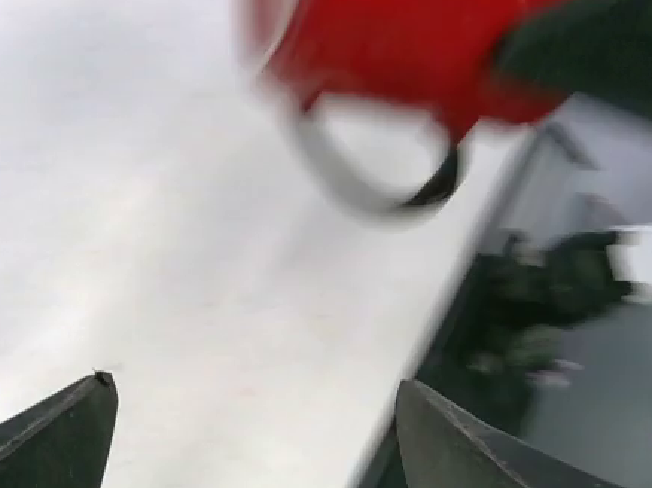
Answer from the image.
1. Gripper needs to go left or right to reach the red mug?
Right
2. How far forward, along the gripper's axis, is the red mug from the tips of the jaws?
6.2 cm
